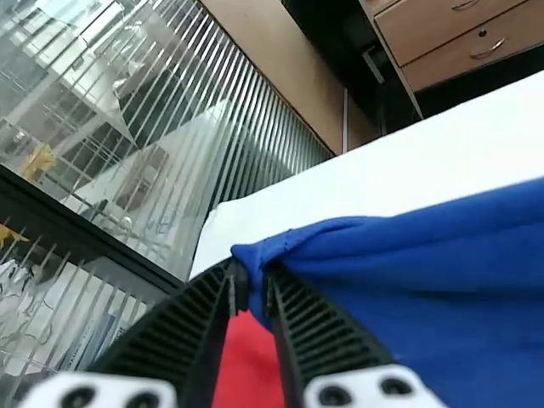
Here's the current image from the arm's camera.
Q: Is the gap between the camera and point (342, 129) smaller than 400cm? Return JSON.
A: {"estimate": true}
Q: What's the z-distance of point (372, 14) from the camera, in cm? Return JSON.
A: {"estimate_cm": 130.8}
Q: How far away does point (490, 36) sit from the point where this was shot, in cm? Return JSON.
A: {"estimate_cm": 127.8}
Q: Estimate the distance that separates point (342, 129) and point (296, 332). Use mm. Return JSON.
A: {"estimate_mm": 1599}
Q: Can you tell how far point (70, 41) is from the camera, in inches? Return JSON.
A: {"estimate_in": 29.8}
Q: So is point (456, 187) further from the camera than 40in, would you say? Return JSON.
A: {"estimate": false}
